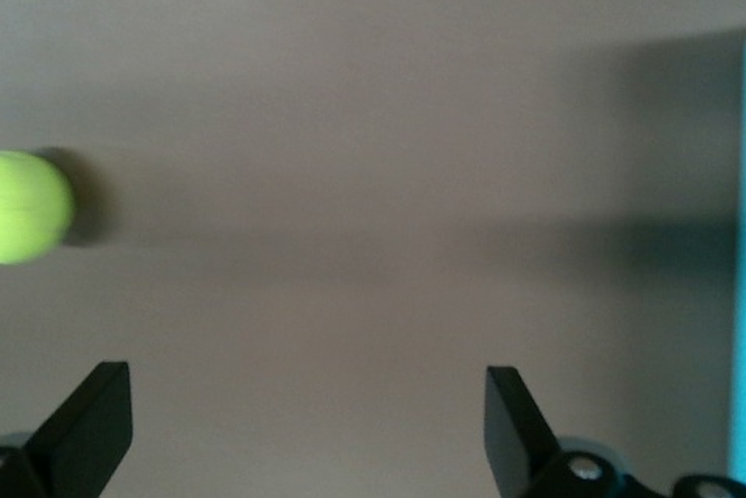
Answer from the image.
In image terms, is the small fuzzy yellow-green tennis ball at (3, 205) left of the end effector? Answer yes or no.

yes

What is the projected distance from the fingertips to the small fuzzy yellow-green tennis ball at (3, 205) along the approach direction? Give it in centimeters.

roughly 16.0 cm

From the camera's perspective on the wrist, up or down to point at the small fuzzy yellow-green tennis ball at (3, 205)?

up

